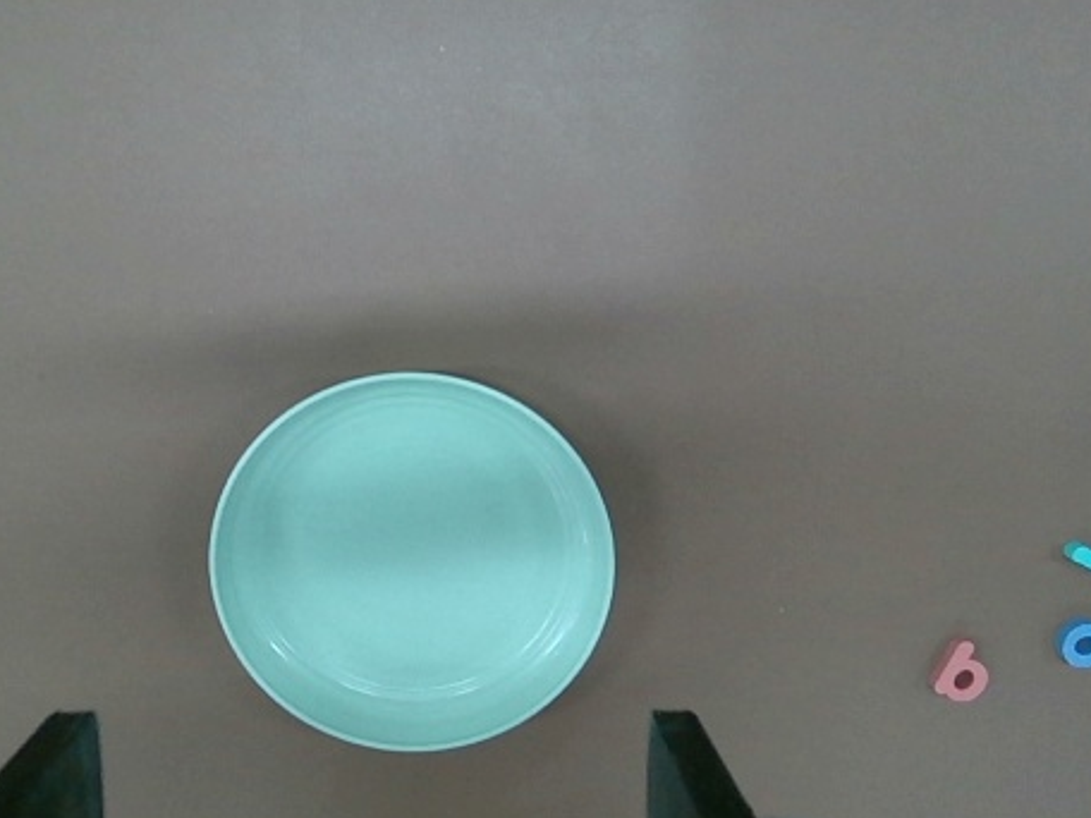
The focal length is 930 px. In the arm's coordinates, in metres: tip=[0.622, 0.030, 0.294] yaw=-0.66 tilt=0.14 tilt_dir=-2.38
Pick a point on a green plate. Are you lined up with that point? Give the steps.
Green plate: at (415, 544)
Where the gripper would land: (425, 377)
Gap right in the picture ≈ -0.009 m
Gap up in the picture ≈ -0.090 m
Picture right, in the arm's axes = (cos(yaw), sin(yaw)) = (cos(-0.66), sin(-0.66)) = (0.790, -0.613)
Picture up, in the arm's axes = (-sin(yaw), cos(yaw)) = (0.613, 0.790)
Move = gap right * picture right + gap up * picture up = -0.009 * (0.790, -0.613) + (-0.090) * (0.613, 0.790) = (-0.062, -0.066) m
New position = tip + move = (0.622, 0.030) + (-0.062, -0.066) = (0.560, -0.036) m
Length of the move = sqrt((-0.062)^2 + (-0.066)^2) = 0.091 m
Lined up (within 0.02 m)? 0.091 >= 0.02, so no
